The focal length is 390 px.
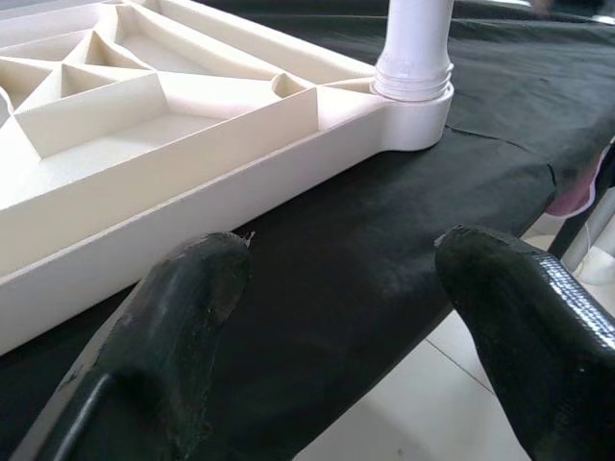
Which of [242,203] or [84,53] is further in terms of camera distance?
[84,53]

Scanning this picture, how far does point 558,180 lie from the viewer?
0.246 m

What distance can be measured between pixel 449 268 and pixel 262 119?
0.541ft

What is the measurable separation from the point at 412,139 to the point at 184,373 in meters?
0.228

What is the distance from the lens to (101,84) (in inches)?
11.21

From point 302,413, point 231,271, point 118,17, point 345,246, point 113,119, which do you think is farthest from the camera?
point 118,17

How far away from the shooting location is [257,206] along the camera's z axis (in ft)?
0.676

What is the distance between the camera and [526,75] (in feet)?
1.241

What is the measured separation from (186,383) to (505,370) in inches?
2.25

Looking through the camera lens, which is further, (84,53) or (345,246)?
(84,53)

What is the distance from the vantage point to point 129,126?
0.278 meters

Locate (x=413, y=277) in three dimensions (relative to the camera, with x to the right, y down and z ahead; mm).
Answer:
(48, 22, 183)

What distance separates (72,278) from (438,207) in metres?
0.180

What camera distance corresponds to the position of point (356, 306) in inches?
6.69

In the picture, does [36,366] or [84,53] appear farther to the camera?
[84,53]

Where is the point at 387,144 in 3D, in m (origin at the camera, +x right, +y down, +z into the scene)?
(0.052, -0.057, 0.261)

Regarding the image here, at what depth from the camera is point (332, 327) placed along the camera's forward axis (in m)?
0.163

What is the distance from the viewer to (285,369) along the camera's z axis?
148 mm

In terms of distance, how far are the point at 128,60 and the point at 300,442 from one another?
30.8cm

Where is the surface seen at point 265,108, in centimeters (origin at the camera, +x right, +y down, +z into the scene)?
(-2.6, -7.0, 22.6)

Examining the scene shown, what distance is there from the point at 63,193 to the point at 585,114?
0.358 meters

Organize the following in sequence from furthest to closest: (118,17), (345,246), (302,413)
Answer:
(118,17) > (345,246) > (302,413)

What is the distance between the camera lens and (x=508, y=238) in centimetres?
8.2
